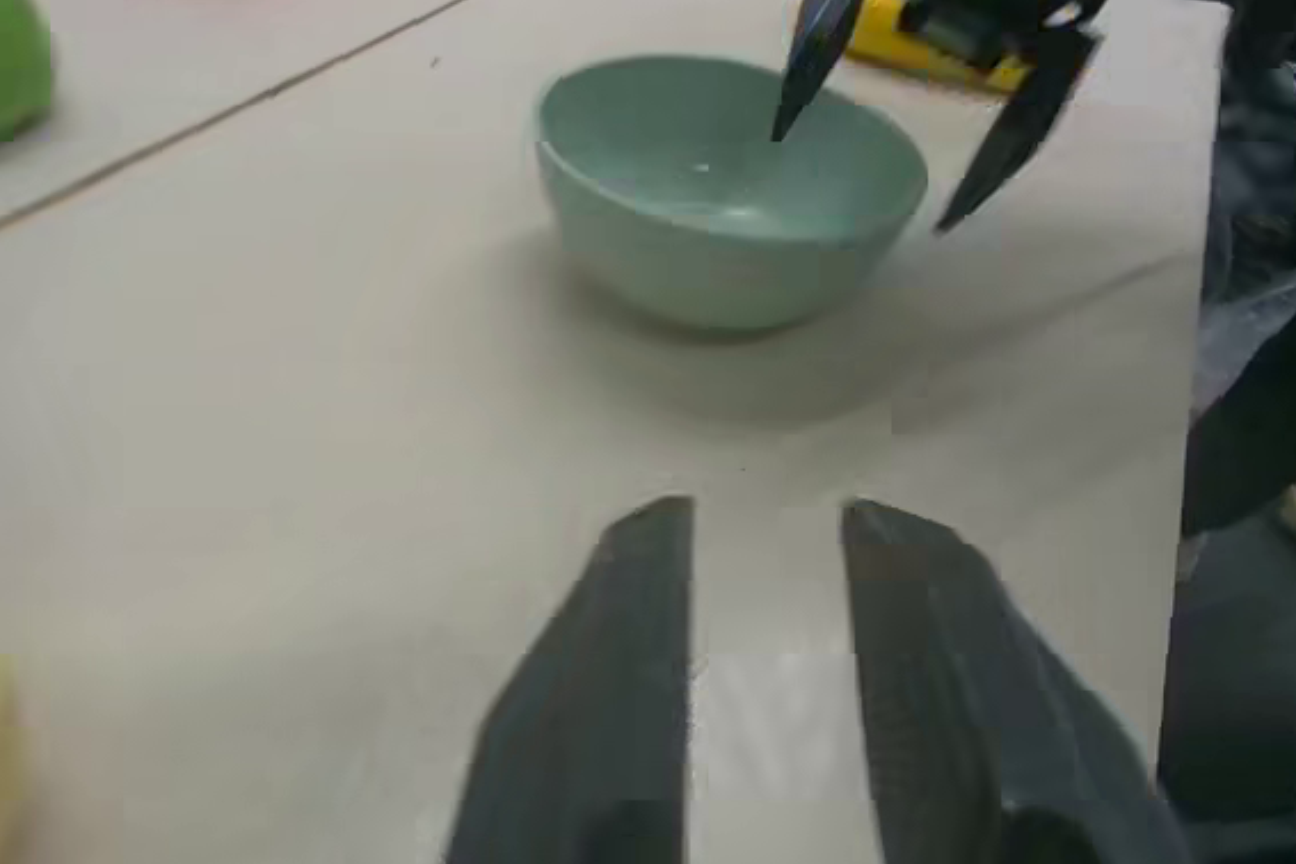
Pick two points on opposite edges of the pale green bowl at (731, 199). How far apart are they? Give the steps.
Physical size ≈ 11.7 cm
Endpoints: (538, 135), (884, 251)
Size in pixels = √((884 − 538)² + (251 − 135)²) = 365 px
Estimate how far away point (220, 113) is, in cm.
36.5
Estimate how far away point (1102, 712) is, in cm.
6.6
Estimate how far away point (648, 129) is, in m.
0.329
